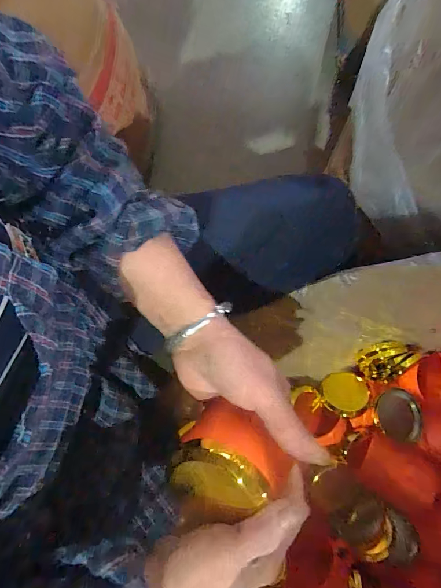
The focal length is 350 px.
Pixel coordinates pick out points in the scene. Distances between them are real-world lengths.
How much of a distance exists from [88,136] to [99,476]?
325 millimetres

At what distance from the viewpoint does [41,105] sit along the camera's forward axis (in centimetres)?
22.9

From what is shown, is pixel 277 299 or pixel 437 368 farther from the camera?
pixel 437 368

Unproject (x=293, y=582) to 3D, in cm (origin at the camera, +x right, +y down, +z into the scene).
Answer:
(10.7, 42.5, 51.0)

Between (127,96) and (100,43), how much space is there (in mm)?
105

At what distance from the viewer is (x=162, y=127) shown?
4.480 feet

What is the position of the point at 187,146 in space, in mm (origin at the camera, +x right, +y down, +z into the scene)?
(-134, -606, 1418)

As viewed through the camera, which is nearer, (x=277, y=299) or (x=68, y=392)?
(x=68, y=392)

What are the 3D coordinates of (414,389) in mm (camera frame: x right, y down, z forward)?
(327, 161, 585)

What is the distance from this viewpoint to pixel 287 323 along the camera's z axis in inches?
18.44

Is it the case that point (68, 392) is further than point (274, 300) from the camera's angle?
No

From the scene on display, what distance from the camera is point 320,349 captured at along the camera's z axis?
539 mm

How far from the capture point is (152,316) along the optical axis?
0.283 m

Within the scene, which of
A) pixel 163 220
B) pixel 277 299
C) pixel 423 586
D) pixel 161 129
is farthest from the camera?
pixel 161 129

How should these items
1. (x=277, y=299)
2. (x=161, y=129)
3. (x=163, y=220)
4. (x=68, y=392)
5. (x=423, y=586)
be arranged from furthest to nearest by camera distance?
(x=161, y=129), (x=423, y=586), (x=277, y=299), (x=68, y=392), (x=163, y=220)

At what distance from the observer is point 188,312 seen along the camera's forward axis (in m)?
0.272

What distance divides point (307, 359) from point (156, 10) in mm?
1212

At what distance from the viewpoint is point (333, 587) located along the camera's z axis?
1.622ft

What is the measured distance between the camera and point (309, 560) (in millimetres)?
518

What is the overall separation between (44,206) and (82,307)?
11.5 cm

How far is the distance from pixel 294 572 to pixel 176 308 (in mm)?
493

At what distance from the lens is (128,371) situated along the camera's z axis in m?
0.389

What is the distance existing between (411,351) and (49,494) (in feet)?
1.765
